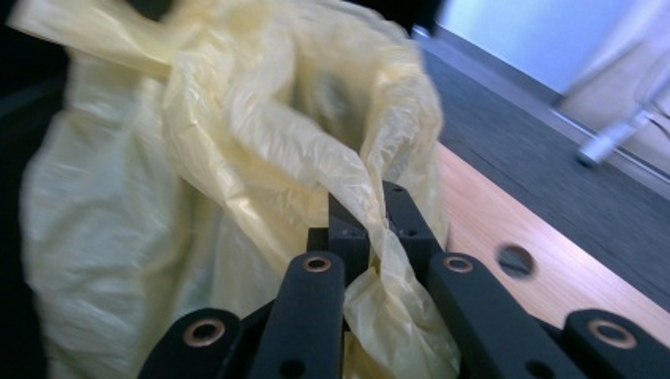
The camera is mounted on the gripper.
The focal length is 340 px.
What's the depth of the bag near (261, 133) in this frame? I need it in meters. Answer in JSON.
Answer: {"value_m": 0.151}
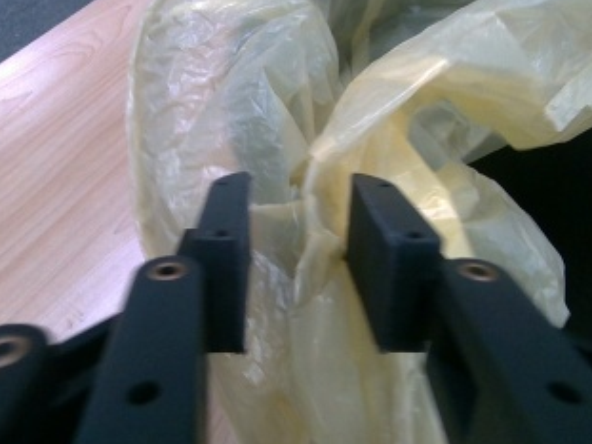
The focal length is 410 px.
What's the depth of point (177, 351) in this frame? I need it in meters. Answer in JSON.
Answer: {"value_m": 0.056}
